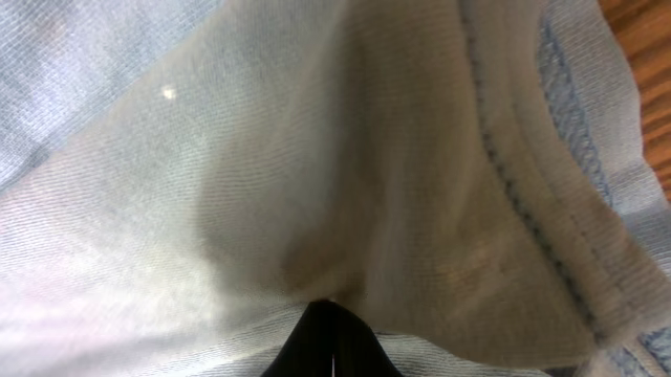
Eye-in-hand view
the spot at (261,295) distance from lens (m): 0.096
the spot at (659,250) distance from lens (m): 0.078
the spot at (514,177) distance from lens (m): 0.076
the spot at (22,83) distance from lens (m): 0.078
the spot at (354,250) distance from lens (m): 0.088
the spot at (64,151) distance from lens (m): 0.086
